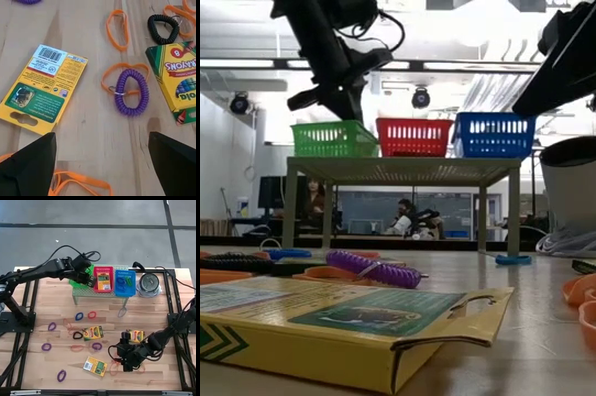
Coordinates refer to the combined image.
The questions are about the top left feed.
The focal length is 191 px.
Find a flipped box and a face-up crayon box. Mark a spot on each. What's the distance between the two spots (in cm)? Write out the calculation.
Flipped box: at (40, 89), depth ≈ 23.0 cm
Face-up crayon box: at (193, 84), depth ≈ 24.0 cm
Offset across the image ≈ 19.0 cm
Depth offset = 24.0 - 23.0 = 1.0 cm
Distance = sqrt(offset across the image^2 + depth offset^2) = sqrt(19.0^2 + 1.0^2) = 19.0 cm
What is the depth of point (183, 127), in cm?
22.6
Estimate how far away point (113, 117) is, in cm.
22.9
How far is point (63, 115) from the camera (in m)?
0.228
